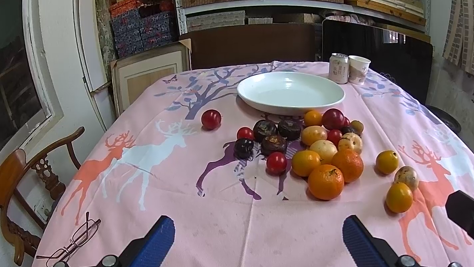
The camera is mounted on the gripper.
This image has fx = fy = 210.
Q: Along the camera's depth axis, is the white plate at pixel (282, 93) closer or farther than the dark red round fruit at pixel (277, 161)?
A: Farther
Q: Taking the dark red round fruit at pixel (277, 161) as the reference point, is the paper cup at pixel (358, 69) to the right or to the left in the picture?
A: Right
Q: Tell me whether the dark red round fruit at pixel (277, 161) has to head closer to the camera or farther from the camera to reach the paper cup at pixel (358, 69).
A: Farther
